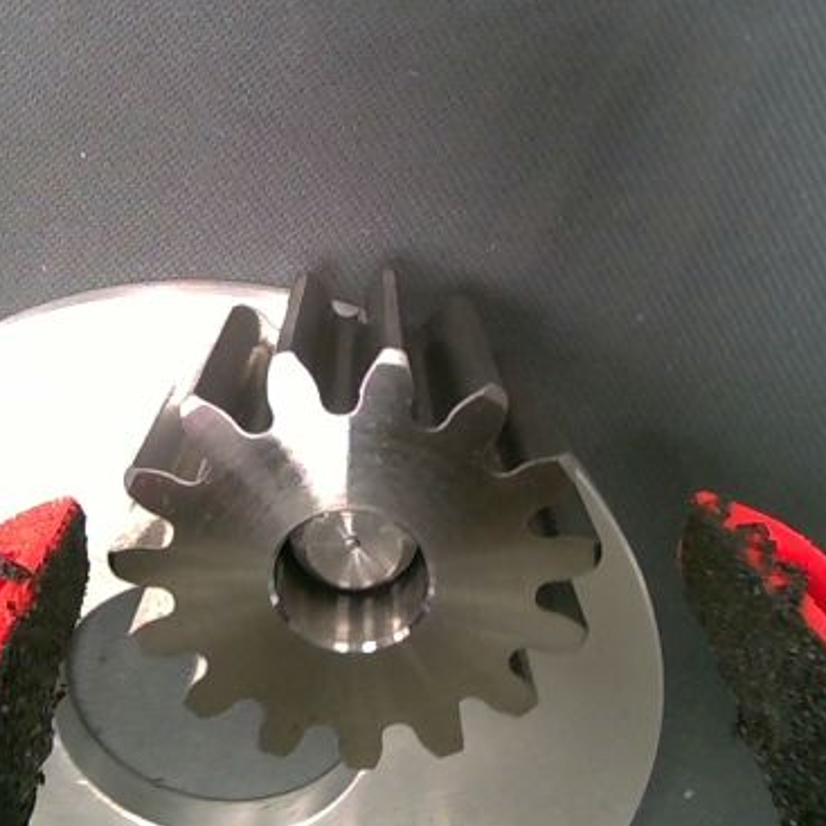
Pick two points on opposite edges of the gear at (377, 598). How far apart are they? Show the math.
Actual size ≈ 5.3 cm
Edge pixels: (222, 333), (462, 743)
Apparent size = √((462 − 222)² + (743 − 333)²) = 475 px
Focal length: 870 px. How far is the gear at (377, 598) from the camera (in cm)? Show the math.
Distance = focal length × actual size / apparent size = 870 × 5.3 / 475 = 9.7 cm
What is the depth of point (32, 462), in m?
0.124
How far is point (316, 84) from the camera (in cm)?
11.4
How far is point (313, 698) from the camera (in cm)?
9.4
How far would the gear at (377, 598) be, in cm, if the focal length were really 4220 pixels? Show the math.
Distance = focal length × actual size / apparent size = 4220 × 5.3 / 475 = 47.1 cm
